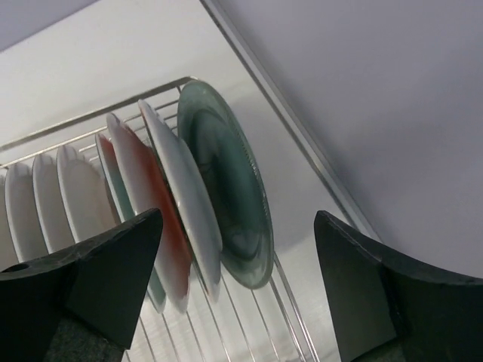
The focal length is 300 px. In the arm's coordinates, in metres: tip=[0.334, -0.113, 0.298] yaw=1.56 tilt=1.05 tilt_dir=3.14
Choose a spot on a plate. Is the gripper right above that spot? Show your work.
Plate: at (185, 181)
Where the gripper would land: (246, 226)
Offset right in the image ≈ -0.041 m
Offset up in the image ≈ 0.029 m
Image right, in the arm's axes = (cos(yaw), sin(yaw)) = (cos(1.56), sin(1.56)) = (0.011, 1.000)
Image up, in the arm's axes = (-sin(yaw), cos(yaw)) = (-1.000, 0.011)
Move = offset right × image right + offset up × image up = -0.041 × (0.011, 1.000) + 0.029 × (-1.000, 0.011) = (-0.029, -0.041) m
New position = tip + move = (0.334, -0.113) + (-0.029, -0.041) = (0.305, -0.154) m
Length of the move = √((-0.029)² + (-0.041)²) = 0.050 m
Lined up (within 0.02 m)? 0.050 ≥ 0.02, so no
